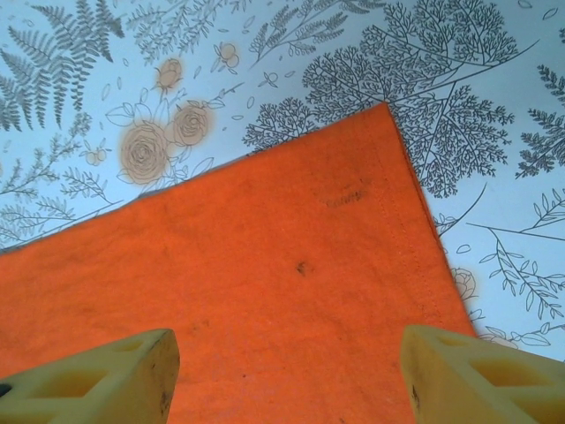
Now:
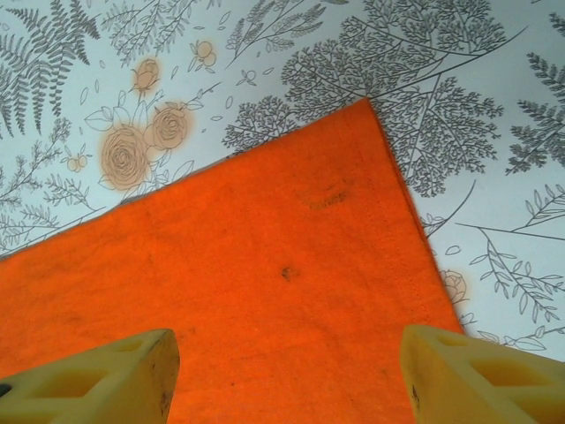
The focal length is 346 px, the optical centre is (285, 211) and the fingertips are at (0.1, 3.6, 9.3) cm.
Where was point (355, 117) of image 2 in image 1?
[373, 120]
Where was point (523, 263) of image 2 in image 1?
[530, 262]
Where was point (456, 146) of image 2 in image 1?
[469, 150]
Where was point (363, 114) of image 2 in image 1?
[381, 117]
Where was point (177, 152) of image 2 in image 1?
[196, 149]
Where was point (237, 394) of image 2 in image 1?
[248, 385]
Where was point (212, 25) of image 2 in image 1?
[236, 28]
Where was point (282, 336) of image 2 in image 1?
[296, 330]
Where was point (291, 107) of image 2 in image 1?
[311, 109]
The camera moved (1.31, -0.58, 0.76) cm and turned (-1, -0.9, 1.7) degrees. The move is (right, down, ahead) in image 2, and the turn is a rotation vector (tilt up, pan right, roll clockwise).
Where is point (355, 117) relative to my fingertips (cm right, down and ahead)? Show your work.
Match in image 1: (373, 120)
Lens distortion: small
Corrected for the turn = (373, 120) rotated by (1, 0.9, -1.7) degrees = (376, 110)
Parallax in x = 376 - 355 = 21 px
Pixels from centre = 376 - 285 = 91 px
Depth = (focal length · move right - pixels from centre · move ahead) / parallax = (346 · 1.31 - 91 · 0.76) / 21 = (453.26 - 69.16) / 21 = 384.1 / 21 = 18.3 cm
Right of the camera = (x - centre x) · depth / focal length = (355 - 285) · 18.3 / 346 = 3.7 cm
Down from the camera = (y - centre y) · depth / focal length = (117 - 211) · 18.3 / 346 = -5.0 cm
Offset = (right, down, depth) - fingertips = (3.7, -5.0, 18.3) - (0.1, 3.6, 9.3) = (3.6, -8.6, 9.0) cm
Between the fingers? no
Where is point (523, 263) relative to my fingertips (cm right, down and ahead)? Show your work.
Match in image 1: (530, 262)
Lens distortion: small
Corrected for the turn = (530, 262) rotated by (1, 0.9, -1.7) degrees = (539, 249)
Parallax in x = 539 - 523 = 16 px
Pixels from centre = 539 - 285 = 254 px
Depth = (focal length · move right - pixels from centre · move ahead) / parallax = (346 · 1.31 - 254 · 0.76) / 16 = (453.26 - 193.04) / 16 = 260.22 / 16 = 16.3 cm
Right of the camera ≈ 11.4 cm
Down from the camera ≈ 2.5 cm
Offset = (right, down, depth) - fingertips = (11.4, 2.5, 16.3) - (0.1, 3.6, 9.3) = (11.3, -1.1, 7.0) cm
Between the fingers? no
